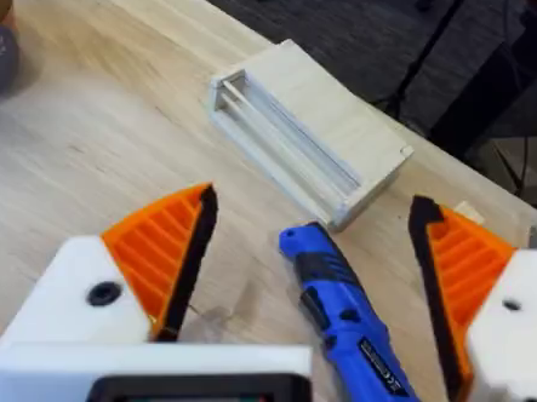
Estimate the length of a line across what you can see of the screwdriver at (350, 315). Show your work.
Actual size ≈ 4.6 cm
Edge pixels: (318, 330), (371, 306)
Size in pixels = √((371 − 318)² + (330 − 306)²) = 58 px
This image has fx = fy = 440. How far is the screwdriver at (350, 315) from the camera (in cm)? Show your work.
Distance from the camera = focal length × actual size ÷ size in pixels = 440 × 4.6 ÷ 58 = 34.9 cm
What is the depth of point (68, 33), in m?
0.473
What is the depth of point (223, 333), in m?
0.352
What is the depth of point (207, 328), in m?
0.351
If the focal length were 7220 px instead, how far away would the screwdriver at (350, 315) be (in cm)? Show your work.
Distance from the camera = focal length × actual size ÷ size in pixels = 7220 × 4.6 ÷ 58 = 572.6 cm
